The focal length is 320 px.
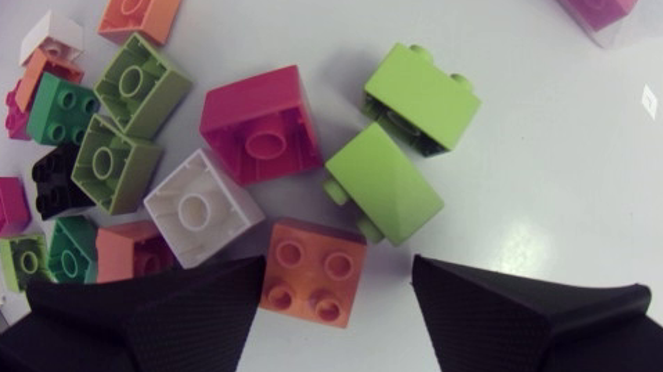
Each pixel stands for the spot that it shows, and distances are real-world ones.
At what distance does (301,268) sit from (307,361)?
0.052 meters

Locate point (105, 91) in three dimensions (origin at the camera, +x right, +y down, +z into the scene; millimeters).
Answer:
(-97, -40, 105)

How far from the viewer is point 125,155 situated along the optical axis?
4.36 inches

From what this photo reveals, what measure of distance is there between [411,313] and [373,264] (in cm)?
2.7

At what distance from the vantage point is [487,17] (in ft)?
0.369

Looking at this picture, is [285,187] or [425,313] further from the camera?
[285,187]

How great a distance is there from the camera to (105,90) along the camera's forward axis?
10.5 centimetres

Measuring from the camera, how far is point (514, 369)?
0.155 ft

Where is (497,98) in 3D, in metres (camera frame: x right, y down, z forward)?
(0.068, -0.036, 0.113)

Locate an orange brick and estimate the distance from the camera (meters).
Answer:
[314,270], 0.101 meters

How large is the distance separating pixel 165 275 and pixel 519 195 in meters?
0.129

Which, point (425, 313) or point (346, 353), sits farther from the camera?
point (346, 353)

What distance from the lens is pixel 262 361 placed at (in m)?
0.122

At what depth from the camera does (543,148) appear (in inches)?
4.41

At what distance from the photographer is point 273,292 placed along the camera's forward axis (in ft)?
0.327

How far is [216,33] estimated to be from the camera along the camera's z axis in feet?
0.396

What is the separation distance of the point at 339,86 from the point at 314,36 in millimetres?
24

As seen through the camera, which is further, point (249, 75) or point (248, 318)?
point (249, 75)
